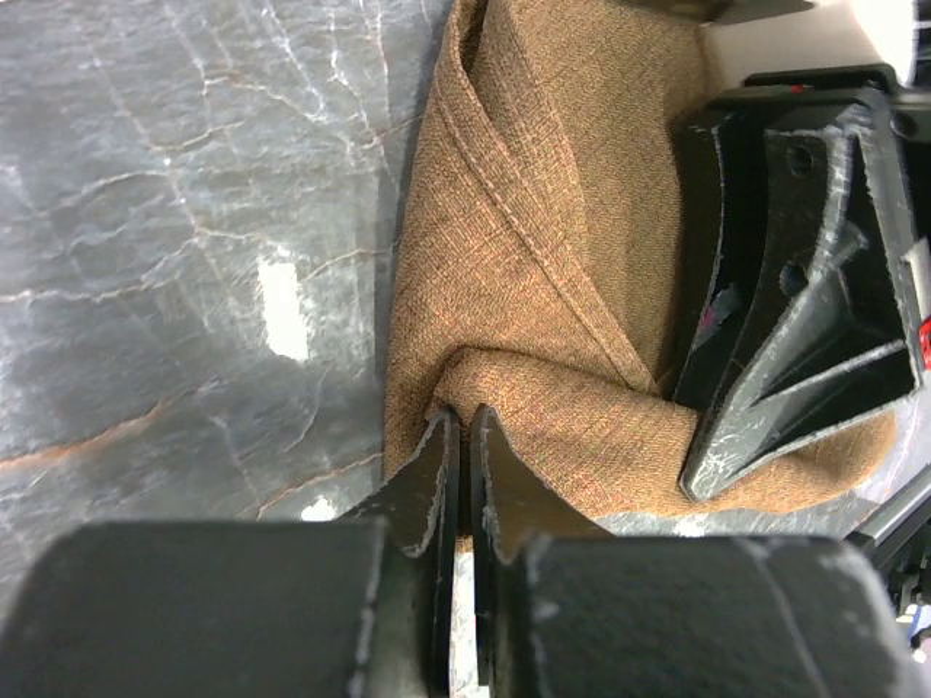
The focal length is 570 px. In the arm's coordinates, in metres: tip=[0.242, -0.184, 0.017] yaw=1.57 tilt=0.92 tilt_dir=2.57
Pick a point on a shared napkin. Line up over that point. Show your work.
Shared napkin: at (553, 291)
Going straight down, the gripper lands at: (444, 414)
Offset right in the picture ≈ 0.024 m
Offset up in the picture ≈ 0.033 m
Picture right, in the arm's axes = (cos(yaw), sin(yaw)) = (cos(1.57), sin(1.57)) = (0.001, 1.000)
Picture up, in the arm's axes = (-sin(yaw), cos(yaw)) = (-1.000, 0.001)
Move = offset right × picture right + offset up × picture up = 0.024 × (0.001, 1.000) + 0.033 × (-1.000, 0.001) = (-0.033, 0.024) m
Target = tip + move = (0.242, -0.184) + (-0.033, 0.024) = (0.209, -0.160) m
Distance to move = √((-0.033)² + 0.024²) = 0.041 m
Lined up already (within 0.02 m)? 0.041 ≥ 0.02, so no
